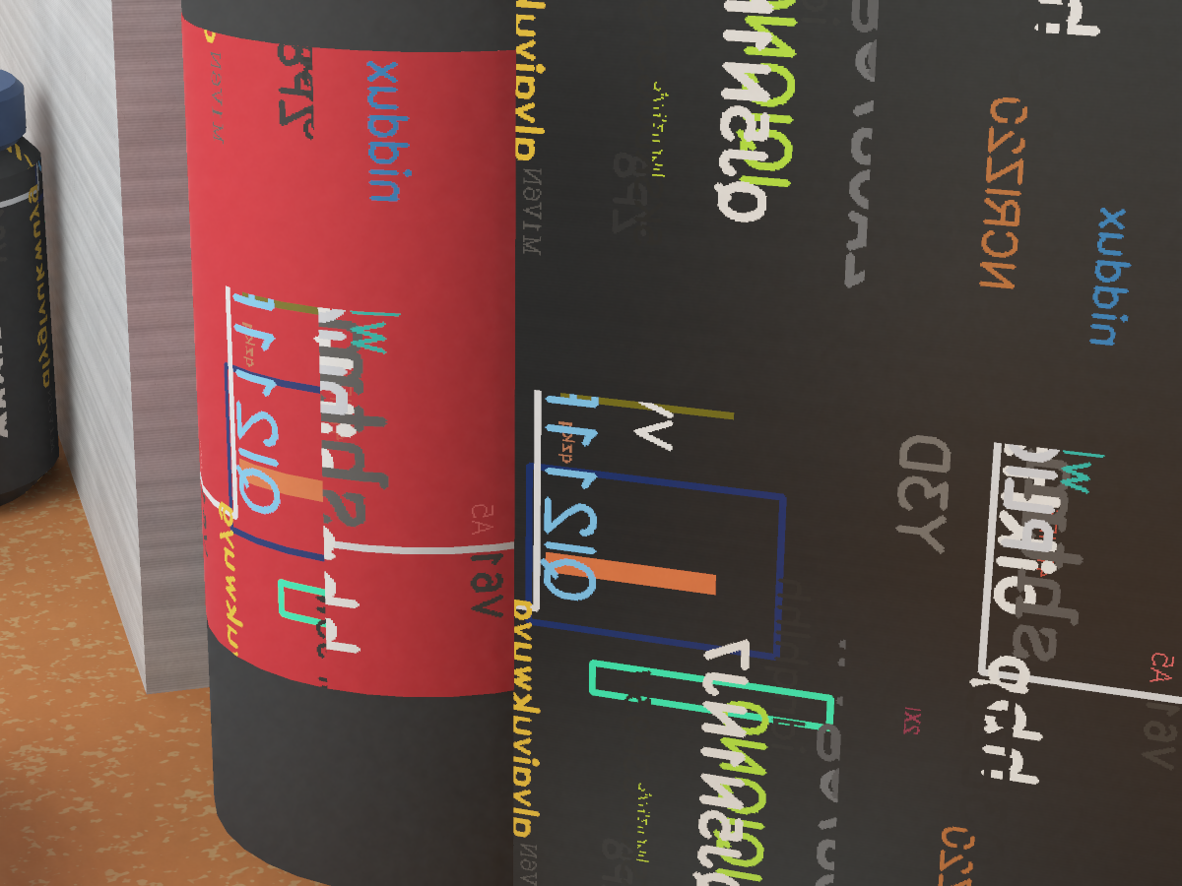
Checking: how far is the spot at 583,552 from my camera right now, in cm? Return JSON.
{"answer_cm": 30.1}
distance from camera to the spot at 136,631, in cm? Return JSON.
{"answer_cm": 53.2}
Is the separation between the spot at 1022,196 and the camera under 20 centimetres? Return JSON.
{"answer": false}
